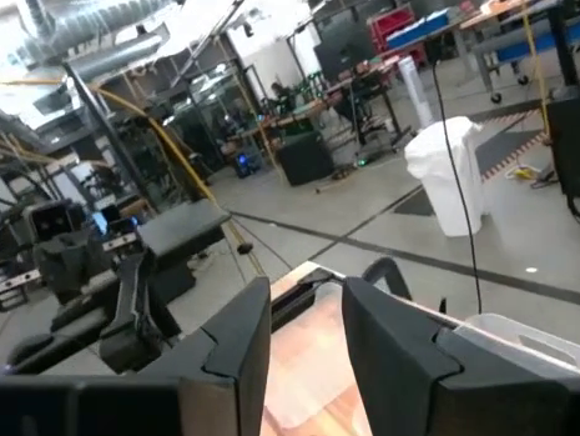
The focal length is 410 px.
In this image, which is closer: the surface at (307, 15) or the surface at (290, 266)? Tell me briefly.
The surface at (290, 266), by the look of it.
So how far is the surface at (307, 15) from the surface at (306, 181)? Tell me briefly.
2.04 meters
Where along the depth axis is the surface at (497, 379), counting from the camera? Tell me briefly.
It's 0.06 meters away.
